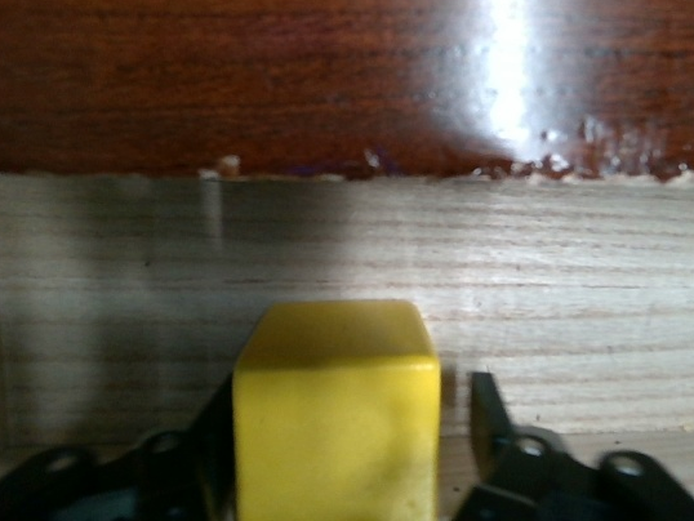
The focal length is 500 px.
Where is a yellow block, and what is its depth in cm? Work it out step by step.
Position in the image: (338, 378)
Edges: (234, 411), (439, 411)
Size in pixels = 439 - 234 = 205 px
Actual size ≈ 4.8 cm
Depth = focal length × actual size / size in pixels = 500 × 4.8 / 205 = 11.7 cm
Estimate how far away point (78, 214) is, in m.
0.153
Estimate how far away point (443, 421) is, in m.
0.173
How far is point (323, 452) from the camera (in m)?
0.118
